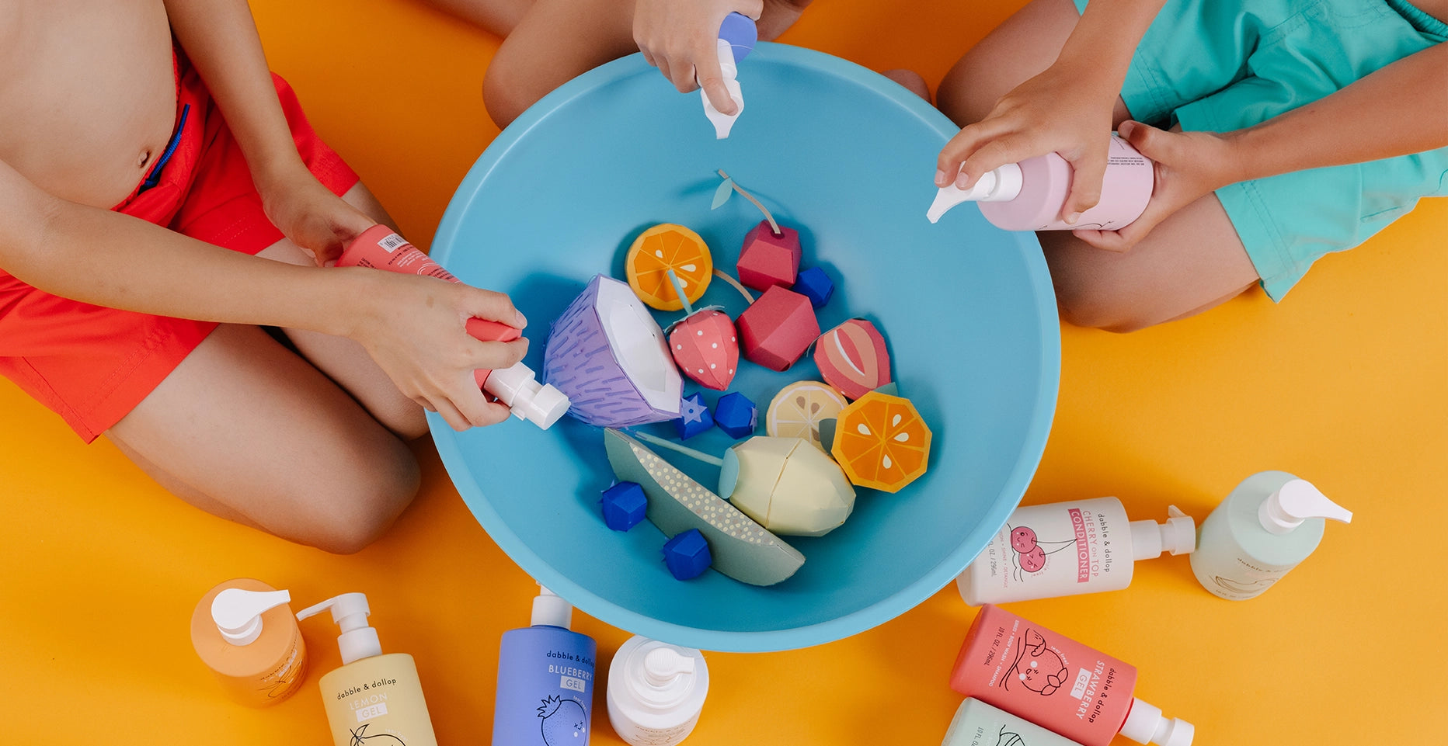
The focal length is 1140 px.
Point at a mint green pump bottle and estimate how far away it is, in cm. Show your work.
Location: (1261, 534)
Opposite edges: (1198, 581), (1320, 492)
Span in the image = sqrt((1320 - 1198)^2 + (581 - 492)^2) = 151 px
Physical span: about 10.0 cm
Depth = focal length * physical span / span in the image = 1140 * 10.0 / 151 = 75.5 cm
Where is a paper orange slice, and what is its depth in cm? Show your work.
Location: (881, 441)
Opposite edges: (849, 407), (915, 479)
Span in the image = sqrt((915 - 849)^2 + (479 - 407)^2) = 98 px
Physical span: about 6.5 cm
Depth = focal length * physical span / span in the image = 1140 * 6.5 / 98 = 75.6 cm
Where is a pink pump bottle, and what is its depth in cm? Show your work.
Location: (479, 328)
Opposite edges: (367, 230), (555, 418)
Span in the image = sqrt((555 - 367)^2 + (418 - 230)^2) = 266 px
Physical span: about 15.2 cm
Depth = focal length * physical span / span in the image = 1140 * 15.2 / 266 = 65.1 cm
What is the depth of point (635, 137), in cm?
80.1
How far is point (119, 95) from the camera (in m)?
0.689
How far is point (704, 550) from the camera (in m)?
0.742
